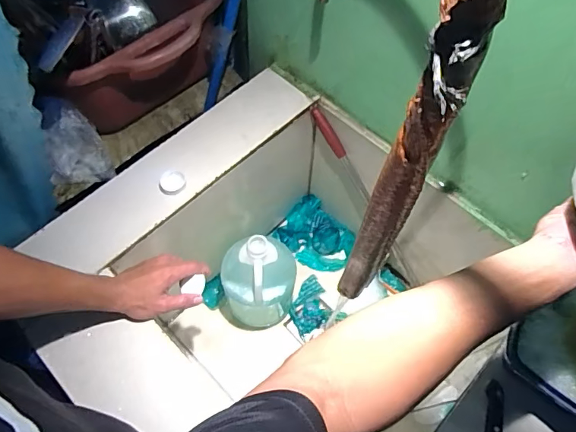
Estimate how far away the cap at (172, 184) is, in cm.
72.3
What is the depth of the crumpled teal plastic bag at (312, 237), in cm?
106.5
